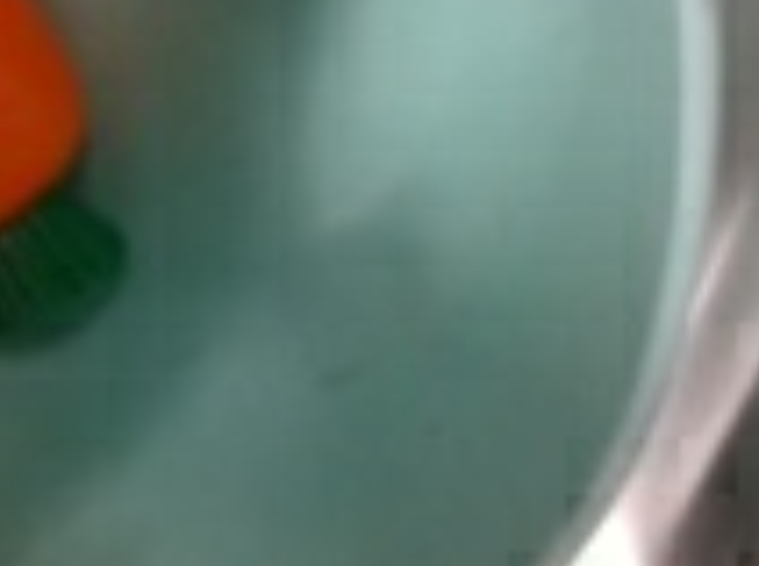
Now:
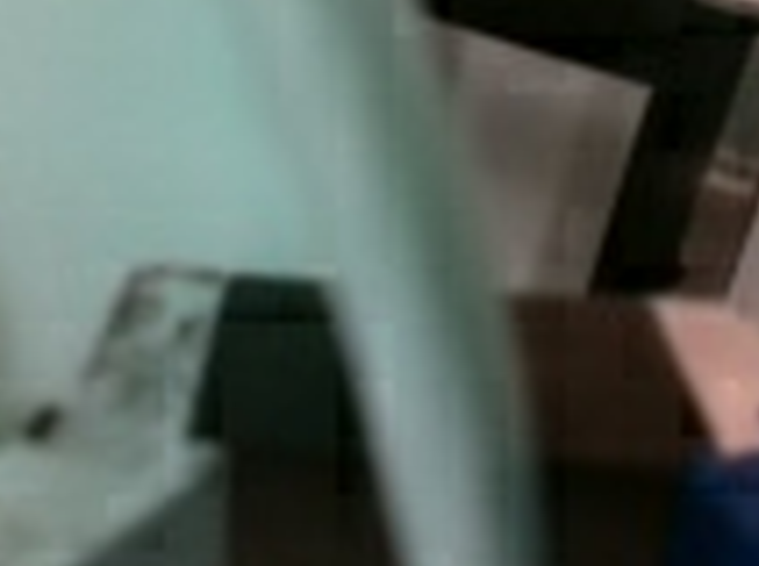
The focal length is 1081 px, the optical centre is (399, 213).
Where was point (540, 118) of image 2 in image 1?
out of view
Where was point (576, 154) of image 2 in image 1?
out of view
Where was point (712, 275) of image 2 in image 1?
out of view
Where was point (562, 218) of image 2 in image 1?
out of view
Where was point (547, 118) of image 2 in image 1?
out of view
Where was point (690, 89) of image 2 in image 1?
out of view
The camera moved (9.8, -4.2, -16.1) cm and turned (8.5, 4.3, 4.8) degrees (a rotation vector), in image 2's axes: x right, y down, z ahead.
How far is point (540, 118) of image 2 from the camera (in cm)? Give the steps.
In image 1: out of view, so can't triangulate
Estimated depth ≈ 30.0 cm
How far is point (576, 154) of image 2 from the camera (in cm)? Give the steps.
In image 1: out of view, so can't triangulate
Estimated depth ≈ 29.6 cm
